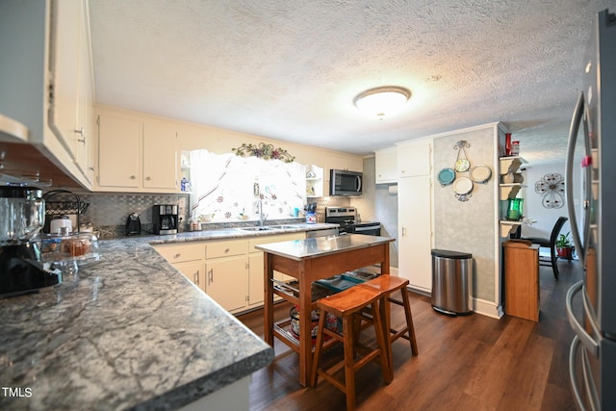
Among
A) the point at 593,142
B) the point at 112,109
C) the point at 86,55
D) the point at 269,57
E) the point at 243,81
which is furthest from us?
the point at 112,109

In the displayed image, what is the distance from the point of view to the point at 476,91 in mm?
2131

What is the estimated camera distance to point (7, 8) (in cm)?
59

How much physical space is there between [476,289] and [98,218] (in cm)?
430

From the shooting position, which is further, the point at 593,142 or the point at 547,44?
the point at 547,44

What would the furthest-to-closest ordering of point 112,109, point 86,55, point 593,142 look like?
point 112,109 → point 86,55 → point 593,142

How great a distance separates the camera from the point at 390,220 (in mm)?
4547

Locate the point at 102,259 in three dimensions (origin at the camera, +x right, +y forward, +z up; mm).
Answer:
(-1311, 1622, -344)

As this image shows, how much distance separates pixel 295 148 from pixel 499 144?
2.65 metres

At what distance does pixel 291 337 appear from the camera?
2.01m

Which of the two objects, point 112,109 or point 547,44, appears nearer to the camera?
point 547,44

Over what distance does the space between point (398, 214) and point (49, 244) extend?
373cm

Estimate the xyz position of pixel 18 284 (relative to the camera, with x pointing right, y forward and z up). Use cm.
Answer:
(-110, 97, -30)

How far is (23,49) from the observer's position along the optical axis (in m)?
0.59

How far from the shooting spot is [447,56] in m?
1.62

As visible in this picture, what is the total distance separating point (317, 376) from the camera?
182cm

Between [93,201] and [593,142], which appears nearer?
[593,142]

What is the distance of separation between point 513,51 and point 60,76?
2.21m

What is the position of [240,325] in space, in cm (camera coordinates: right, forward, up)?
(-19, 72, -34)

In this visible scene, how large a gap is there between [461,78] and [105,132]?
3.15 metres

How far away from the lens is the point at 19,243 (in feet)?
3.36

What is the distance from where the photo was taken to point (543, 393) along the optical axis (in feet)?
5.62

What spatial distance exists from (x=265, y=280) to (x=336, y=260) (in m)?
0.62
